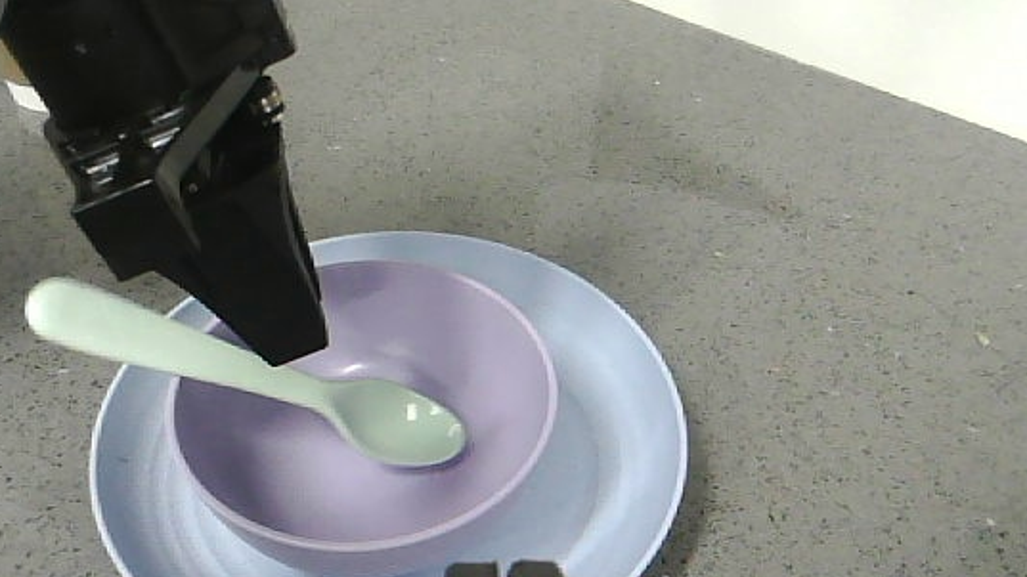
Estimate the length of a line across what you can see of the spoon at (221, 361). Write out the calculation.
Physical size ≈ 15.9 cm
Endpoints: (31, 292), (461, 448)
Apparent size = sqrt((461 - 31)^2 + (448 - 292)^2) = 457 px
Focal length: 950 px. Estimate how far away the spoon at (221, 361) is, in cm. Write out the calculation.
Distance = focal length * physical size / apparent size = 950 * 15.9 / 457 = 33.1 cm
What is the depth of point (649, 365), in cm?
39.6
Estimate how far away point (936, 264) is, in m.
0.495
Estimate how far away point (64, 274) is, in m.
0.465
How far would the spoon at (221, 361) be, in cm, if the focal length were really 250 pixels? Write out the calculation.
Distance = focal length * physical size / apparent size = 250 * 15.9 / 457 = 8.7 cm
